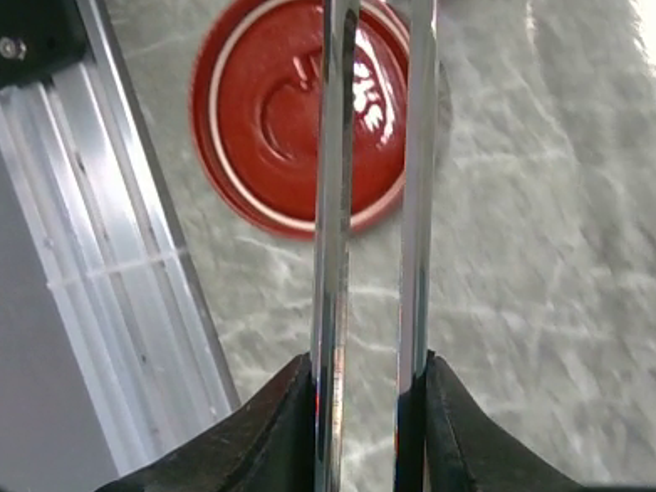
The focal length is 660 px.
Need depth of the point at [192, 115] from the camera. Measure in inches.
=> About 13 inches from the camera.
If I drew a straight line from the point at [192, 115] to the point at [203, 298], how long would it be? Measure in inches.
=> It comes to 4 inches.
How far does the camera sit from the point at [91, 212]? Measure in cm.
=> The point at [91, 212] sits about 38 centimetres away.
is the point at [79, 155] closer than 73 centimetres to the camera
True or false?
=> True
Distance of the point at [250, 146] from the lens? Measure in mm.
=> Roughly 324 millimetres from the viewpoint.
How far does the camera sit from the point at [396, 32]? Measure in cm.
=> Somewhere near 29 centimetres.
